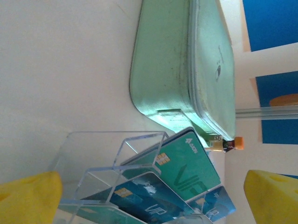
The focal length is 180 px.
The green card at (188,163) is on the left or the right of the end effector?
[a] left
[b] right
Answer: b
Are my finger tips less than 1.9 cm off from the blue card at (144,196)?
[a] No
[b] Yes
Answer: a
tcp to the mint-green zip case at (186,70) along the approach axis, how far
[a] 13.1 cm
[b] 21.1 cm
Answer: a
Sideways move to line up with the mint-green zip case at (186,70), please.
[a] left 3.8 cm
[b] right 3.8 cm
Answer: b
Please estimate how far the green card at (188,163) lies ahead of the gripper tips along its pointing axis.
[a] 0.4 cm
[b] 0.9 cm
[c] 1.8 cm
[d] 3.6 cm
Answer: d
